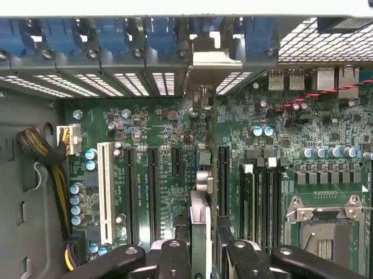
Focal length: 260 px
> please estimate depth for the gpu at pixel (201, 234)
126 millimeters
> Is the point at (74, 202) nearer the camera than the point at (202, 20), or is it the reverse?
the point at (202, 20)
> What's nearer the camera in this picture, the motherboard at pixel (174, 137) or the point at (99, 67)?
the point at (99, 67)
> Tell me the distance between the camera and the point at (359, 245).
238 millimeters
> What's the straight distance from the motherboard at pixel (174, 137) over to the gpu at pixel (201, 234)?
115 millimeters
